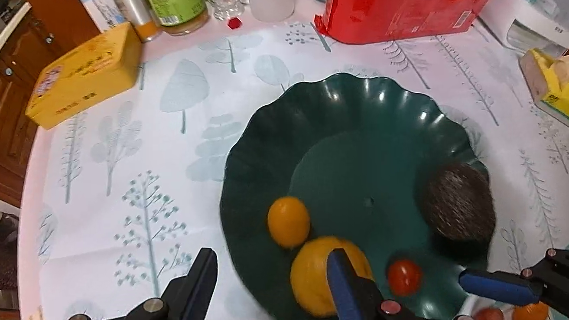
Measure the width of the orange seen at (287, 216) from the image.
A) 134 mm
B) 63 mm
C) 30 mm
C)
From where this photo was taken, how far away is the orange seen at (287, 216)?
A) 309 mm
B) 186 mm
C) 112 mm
B)
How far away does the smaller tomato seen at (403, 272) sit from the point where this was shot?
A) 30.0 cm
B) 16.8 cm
B)
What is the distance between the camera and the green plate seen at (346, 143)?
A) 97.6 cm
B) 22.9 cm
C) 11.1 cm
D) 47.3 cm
B)
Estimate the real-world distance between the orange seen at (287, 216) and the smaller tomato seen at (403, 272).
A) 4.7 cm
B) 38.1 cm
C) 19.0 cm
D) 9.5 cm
D)
